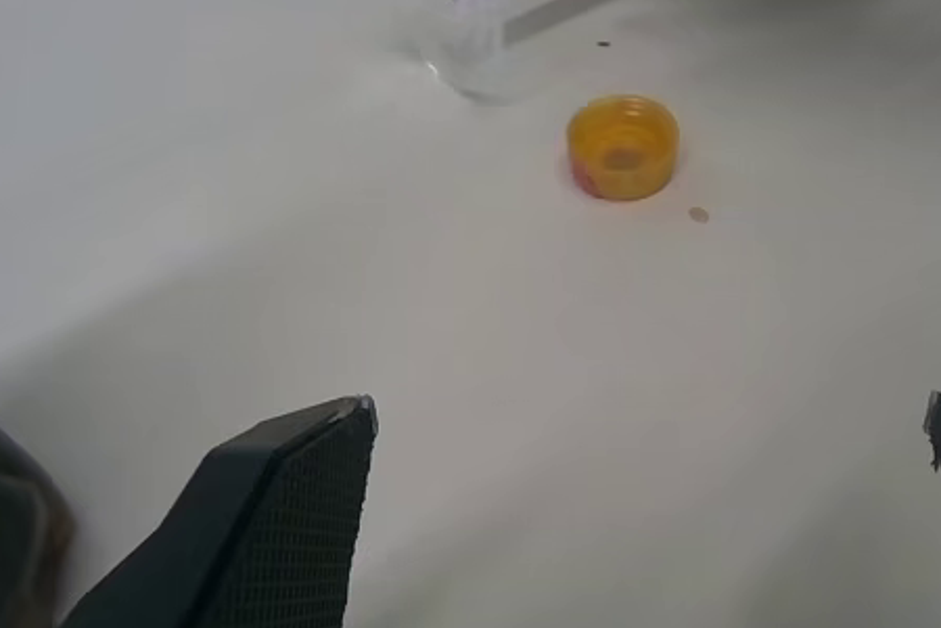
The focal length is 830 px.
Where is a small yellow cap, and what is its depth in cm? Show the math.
Position in the image: (622, 137)
Edges: (569, 148), (676, 148)
Size in the image = 676 - 569 = 107 px
Real size ~ 2.8 cm
Distance = focal length * real size / size in the image = 830 * 2.8 / 107 = 21.7 cm
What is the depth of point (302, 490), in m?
0.078
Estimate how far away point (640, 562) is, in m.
0.146
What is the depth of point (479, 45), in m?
0.263
